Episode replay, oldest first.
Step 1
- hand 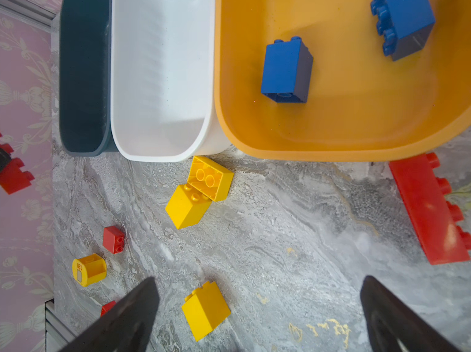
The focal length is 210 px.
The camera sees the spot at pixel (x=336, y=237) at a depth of 17.4 centimeters.
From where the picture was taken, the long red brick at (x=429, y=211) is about 11.4 centimeters away.
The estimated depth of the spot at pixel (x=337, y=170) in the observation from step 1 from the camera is 17.2 centimeters.
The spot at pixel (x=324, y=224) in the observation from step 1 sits 18.0 centimeters from the camera.
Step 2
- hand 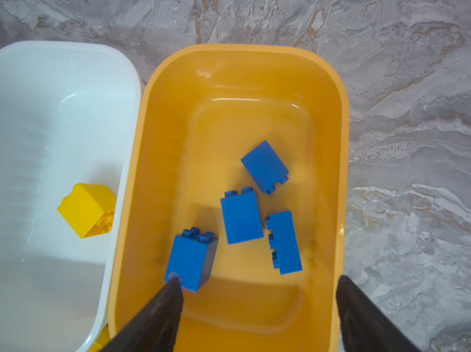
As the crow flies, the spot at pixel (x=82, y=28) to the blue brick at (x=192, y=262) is 30.4 centimeters.
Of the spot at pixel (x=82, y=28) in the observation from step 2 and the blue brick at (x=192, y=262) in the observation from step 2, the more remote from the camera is the spot at pixel (x=82, y=28) in the observation from step 2.
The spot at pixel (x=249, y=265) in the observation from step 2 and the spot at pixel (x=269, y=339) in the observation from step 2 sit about 6.1 centimeters from each other.
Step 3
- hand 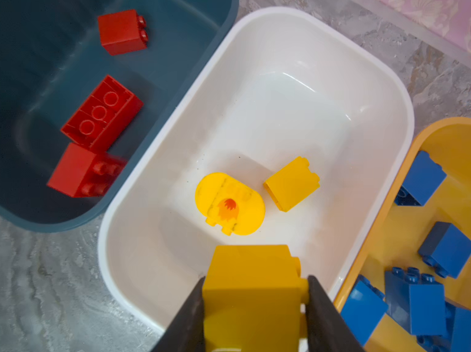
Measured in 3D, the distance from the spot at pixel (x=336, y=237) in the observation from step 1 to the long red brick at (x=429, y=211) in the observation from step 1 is 7.3 centimeters.
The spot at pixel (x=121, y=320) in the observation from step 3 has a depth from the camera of 21.0 centimeters.
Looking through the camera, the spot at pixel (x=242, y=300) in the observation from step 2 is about 20.5 centimeters away.
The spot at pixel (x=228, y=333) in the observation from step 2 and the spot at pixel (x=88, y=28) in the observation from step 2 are 36.7 centimeters apart.
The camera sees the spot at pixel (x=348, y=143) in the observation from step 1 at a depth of 16.1 centimeters.
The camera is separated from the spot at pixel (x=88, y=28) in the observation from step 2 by 27.7 centimeters.
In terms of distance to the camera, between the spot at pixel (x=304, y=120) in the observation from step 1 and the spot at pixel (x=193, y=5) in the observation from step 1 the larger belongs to the spot at pixel (x=193, y=5) in the observation from step 1.
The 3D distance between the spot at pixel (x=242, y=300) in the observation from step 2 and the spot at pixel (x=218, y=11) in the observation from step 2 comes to 30.3 centimeters.
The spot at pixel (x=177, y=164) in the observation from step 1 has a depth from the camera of 29.7 centimeters.
